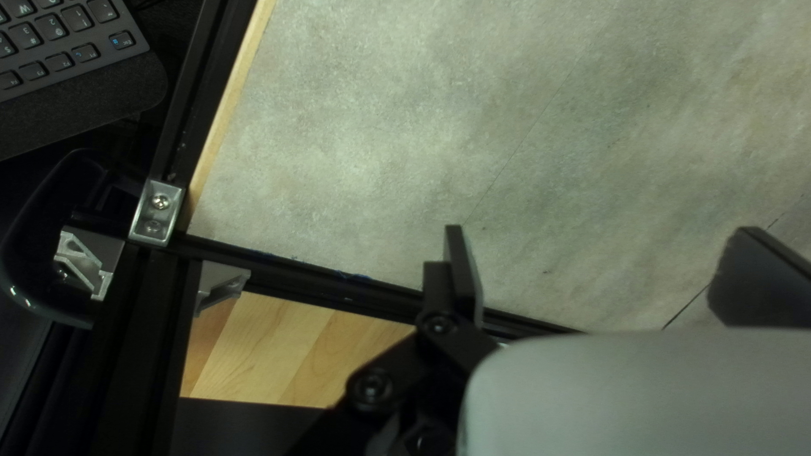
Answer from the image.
Q: From the image, estimate how long the metal bracket really is.
A) 3.4cm B) 5.1cm
A: A
Q: Length of the straight line joining the keyboard at column 67, row 42 and the metal bracket at column 158, row 212?
A) 19.0cm B) 130.8cm C) 36.1cm D) 68.7cm
A: A
